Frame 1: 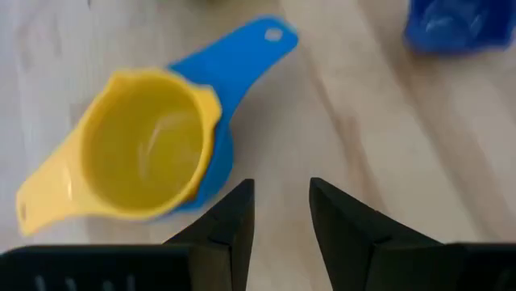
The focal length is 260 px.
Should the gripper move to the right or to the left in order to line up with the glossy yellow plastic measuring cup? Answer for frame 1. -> Left
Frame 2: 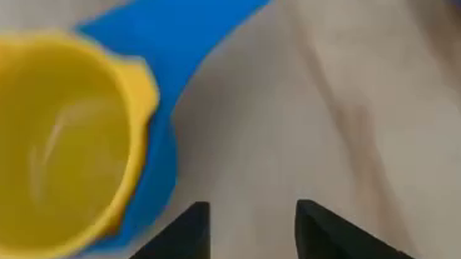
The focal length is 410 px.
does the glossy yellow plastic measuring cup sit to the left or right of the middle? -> Left
